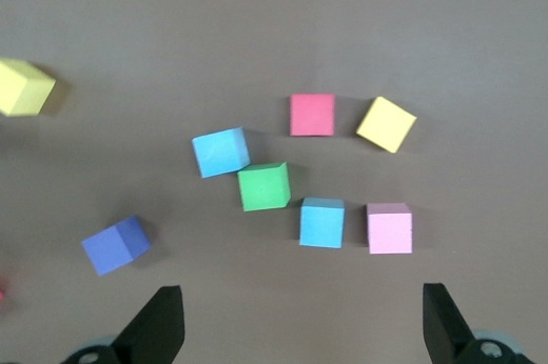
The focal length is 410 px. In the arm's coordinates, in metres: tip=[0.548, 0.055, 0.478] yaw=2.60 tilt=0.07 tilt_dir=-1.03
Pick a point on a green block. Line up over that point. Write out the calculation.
Green block: pixel (262, 183)
Where the gripper would land: (339, 155)
Gap right in the image ≈ -0.110 m
Gap up in the image ≈ -0.034 m
Image right, in the arm's axes = (cos(yaw), sin(yaw)) = (cos(2.60), sin(2.60)) = (-0.857, 0.516)
Image up, in the arm's axes = (-sin(yaw), cos(yaw)) = (-0.516, -0.857)
Move = gap right × image right + gap up × image up = -0.110 × (-0.857, 0.516) + (-0.034) × (-0.516, -0.857) = (0.112, -0.028) m
New position = tip + move = (0.548, 0.055) + (0.112, -0.028) = (0.660, 0.027) m
Length of the move = √(0.112² + (-0.028)²) = 0.115 m
Already lined up (within 0.02 m)? 0.115 ≥ 0.02, so no
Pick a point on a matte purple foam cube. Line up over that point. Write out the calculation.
Matte purple foam cube: pixel (389, 220)
Where the gripper would land: (339, 155)
Gap right in the image ≈ 0.073 m
Gap up in the image ≈ -0.089 m
Image right, in the arm's axes = (cos(yaw), sin(yaw)) = (cos(2.60), sin(2.60)) = (-0.857, 0.516)
Image up, in the arm's axes = (-sin(yaw), cos(yaw)) = (-0.516, -0.857)
Move = gap right × image right + gap up × image up = 0.073 × (-0.857, 0.516) + (-0.089) × (-0.516, -0.857) = (-0.017, 0.114) m
New position = tip + move = (0.548, 0.055) + (-0.017, 0.114) = (0.531, 0.169) m
Length of the move = √((-0.017)² + 0.114²) = 0.115 m
Already lined up (within 0.02 m)? 0.115 ≥ 0.02, so no
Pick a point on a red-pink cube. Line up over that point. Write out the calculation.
Red-pink cube: pixel (312, 109)
Where the gripper would land: (339, 155)
Gap right in the image ≈ -0.037 m
Gap up in the image ≈ 0.073 m
Image right, in the arm's axes = (cos(yaw), sin(yaw)) = (cos(2.60), sin(2.60)) = (-0.857, 0.516)
Image up, in the arm's axes = (-sin(yaw), cos(yaw)) = (-0.516, -0.857)
Move = gap right × image right + gap up × image up = -0.037 × (-0.857, 0.516) + 0.073 × (-0.516, -0.857) = (-0.006, -0.082) m
New position = tip + move = (0.548, 0.055) + (-0.006, -0.082) = (0.542, -0.027) m
Length of the move = √((-0.006)² + (-0.082)²) = 0.082 m
Already lined up (within 0.02 m)? 0.082 ≥ 0.02, so no
